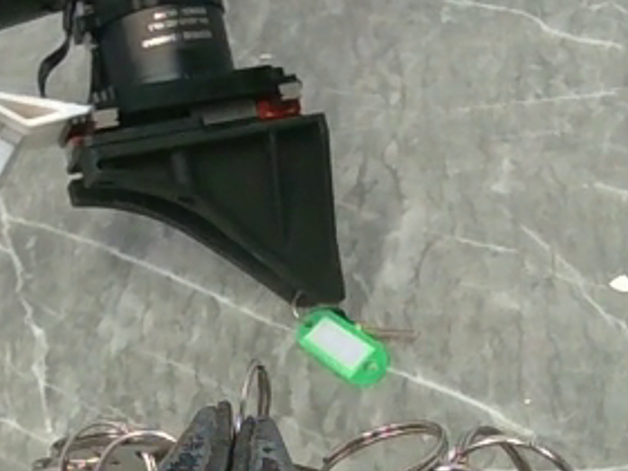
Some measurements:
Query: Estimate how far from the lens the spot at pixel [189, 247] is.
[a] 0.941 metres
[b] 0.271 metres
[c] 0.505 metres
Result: [c] 0.505 metres
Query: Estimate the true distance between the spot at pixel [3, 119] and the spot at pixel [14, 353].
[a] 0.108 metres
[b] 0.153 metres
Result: [b] 0.153 metres
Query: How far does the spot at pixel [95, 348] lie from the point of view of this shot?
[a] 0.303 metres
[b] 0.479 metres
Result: [b] 0.479 metres
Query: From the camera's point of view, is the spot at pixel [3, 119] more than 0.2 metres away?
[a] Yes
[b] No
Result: [a] Yes
